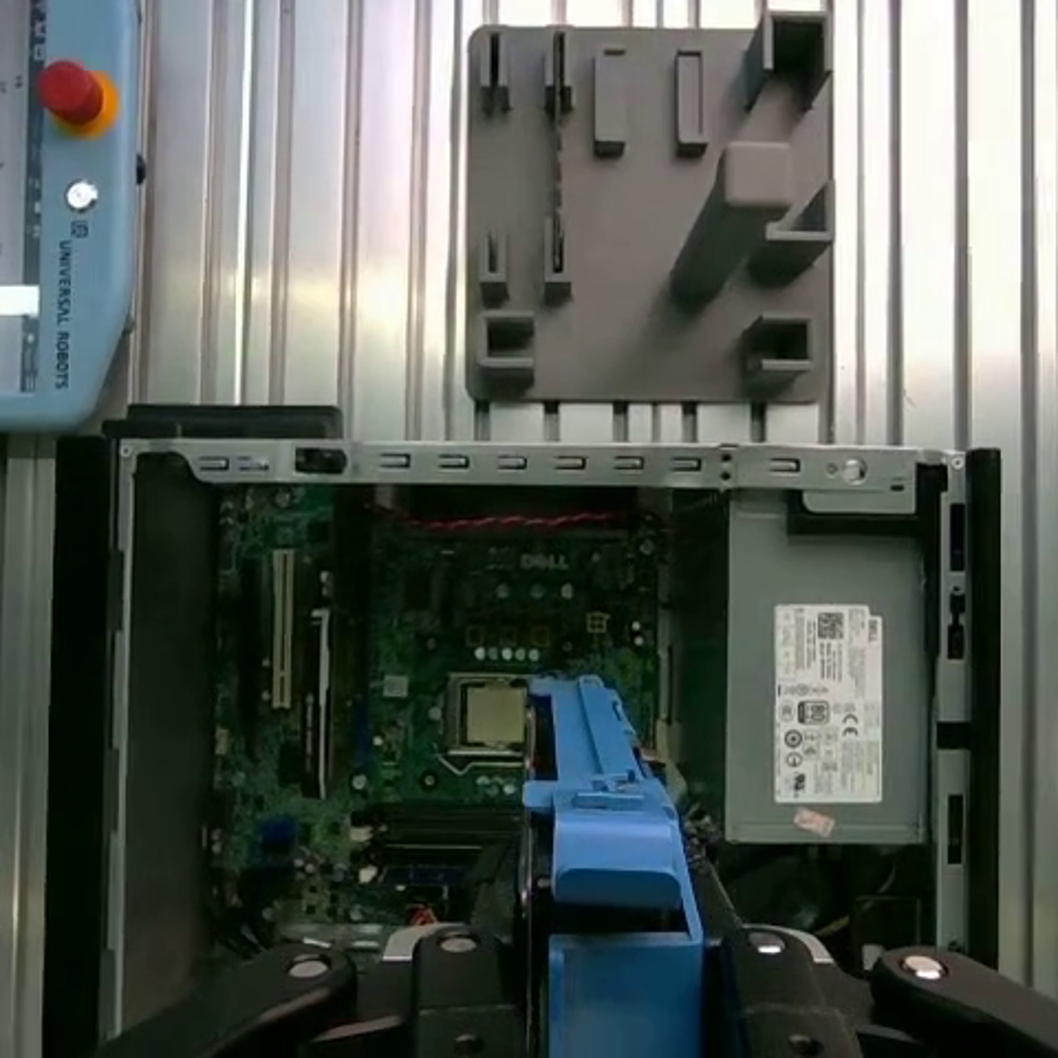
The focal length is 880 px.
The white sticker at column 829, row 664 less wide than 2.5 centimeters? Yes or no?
No
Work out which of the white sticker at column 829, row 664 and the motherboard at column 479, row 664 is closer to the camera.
The white sticker
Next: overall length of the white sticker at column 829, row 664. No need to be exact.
8 centimeters
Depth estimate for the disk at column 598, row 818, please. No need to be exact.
14 centimeters
